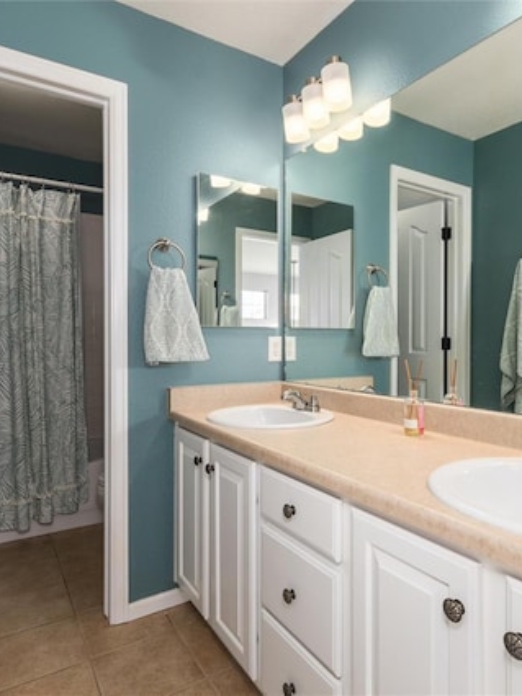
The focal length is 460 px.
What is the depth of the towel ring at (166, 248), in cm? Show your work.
Edge pixels: (147, 256), (186, 256)
True span ≈ 15.6 cm
Span in pixels = 186 - 147 = 39 px
Depth = focal length × true span / span in pixels = 460 × 15.6 / 39 = 184.0 cm
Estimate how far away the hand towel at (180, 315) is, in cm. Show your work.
Edge pixels: (172, 268), (177, 363)
True span ≈ 37.5 cm
Span in pixels = √((177 - 172)² + (363 - 268)²) = 95 px
Depth = focal length × true span / span in pixels = 460 × 37.5 / 95 = 181.6 cm
